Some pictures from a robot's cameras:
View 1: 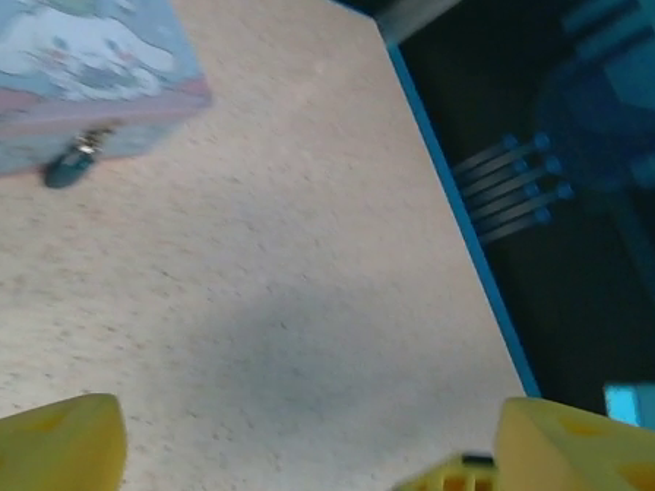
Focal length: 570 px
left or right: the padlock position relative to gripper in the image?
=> Left.
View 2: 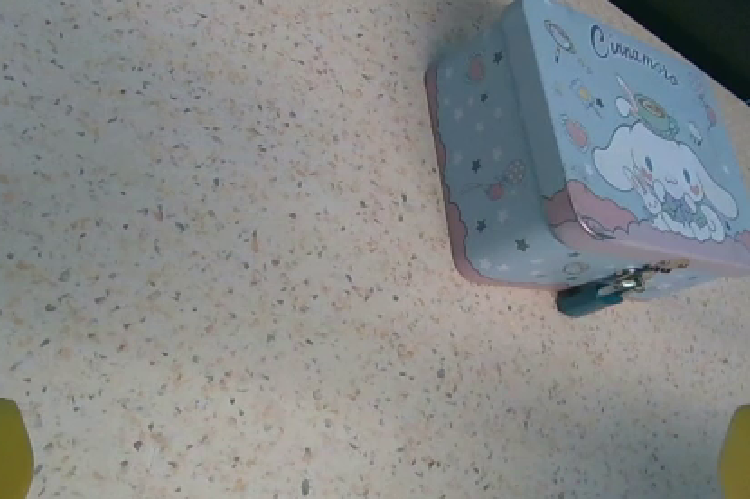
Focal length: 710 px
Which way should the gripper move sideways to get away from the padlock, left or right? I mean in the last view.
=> Left.
